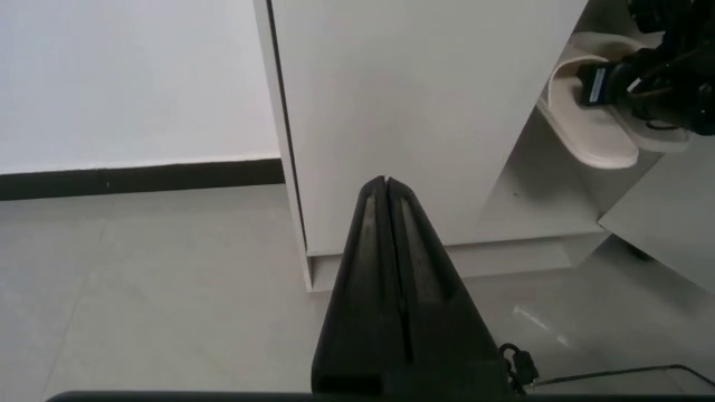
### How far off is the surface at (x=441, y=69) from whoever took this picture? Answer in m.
0.226 m

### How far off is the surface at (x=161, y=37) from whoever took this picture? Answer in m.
0.385 m

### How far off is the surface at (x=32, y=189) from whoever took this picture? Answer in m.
0.511 m

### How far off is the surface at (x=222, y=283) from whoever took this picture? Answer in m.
0.472 m

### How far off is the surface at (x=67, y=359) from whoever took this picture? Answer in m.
0.420 m

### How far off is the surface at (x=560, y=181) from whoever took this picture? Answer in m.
0.446 m

